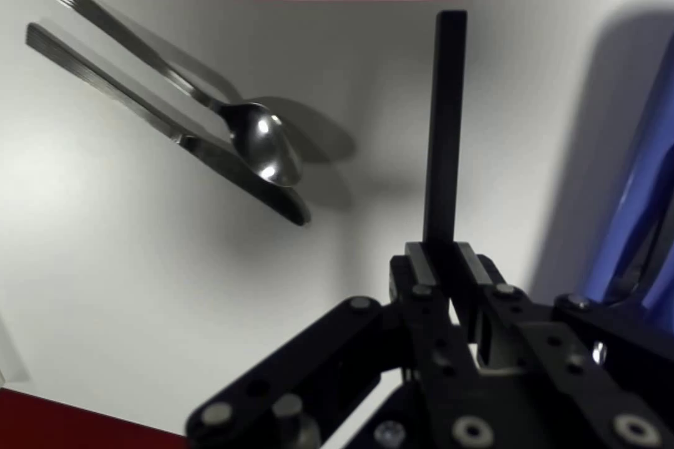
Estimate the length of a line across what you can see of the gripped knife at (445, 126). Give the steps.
Actual size ≈ 1.1 cm
Opposite edges: (429, 126), (460, 127)
Size in the image = √((460 − 429)² + (127 − 126)²) = 31 px
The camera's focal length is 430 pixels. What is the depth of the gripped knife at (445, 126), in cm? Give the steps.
Depth = focal length × actual size ÷ size in the image = 430 × 1.1 ÷ 31 = 15.3 cm
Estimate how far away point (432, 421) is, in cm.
7.3
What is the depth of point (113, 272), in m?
0.368
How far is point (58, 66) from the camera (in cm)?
28.0
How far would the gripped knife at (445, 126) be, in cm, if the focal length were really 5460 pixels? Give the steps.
Depth = focal length × actual size ÷ size in the image = 5460 × 1.1 ÷ 31 = 193.7 cm
